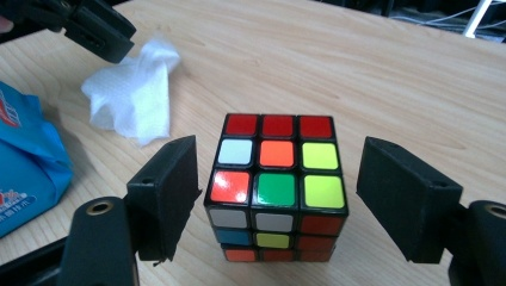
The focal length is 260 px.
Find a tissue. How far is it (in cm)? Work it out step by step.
Pixel: (134, 89)
Edge pixels: (84, 82), (168, 94)
Apparent size = sqrt((168 - 84)**2 + (94 - 82)**2) = 85 px
Physical size ~ 7.2 cm
Distance from the camera = focal length * physical size / apparent size = 260 * 7.2 / 85 = 22.0 cm
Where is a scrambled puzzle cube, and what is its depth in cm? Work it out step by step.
Pixel: (277, 179)
Edge pixels: (208, 187), (344, 187)
Apparent size = 344 - 208 = 136 px
Physical size ~ 4.9 cm
Distance from the camera = focal length * physical size / apparent size = 260 * 4.9 / 136 = 9.4 cm
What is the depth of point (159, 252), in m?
0.07
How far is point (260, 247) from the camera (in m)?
0.12
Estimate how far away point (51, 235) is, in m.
0.15
